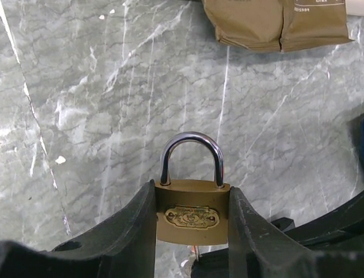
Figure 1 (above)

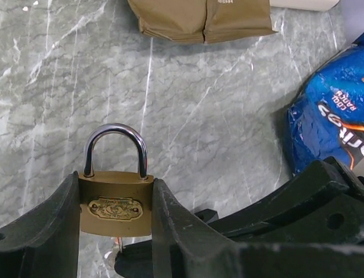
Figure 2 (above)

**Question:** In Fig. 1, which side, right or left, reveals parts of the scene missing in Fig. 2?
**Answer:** Left

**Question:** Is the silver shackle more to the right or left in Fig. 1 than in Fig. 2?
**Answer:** Right

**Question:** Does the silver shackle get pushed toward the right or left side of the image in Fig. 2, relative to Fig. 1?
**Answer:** Left

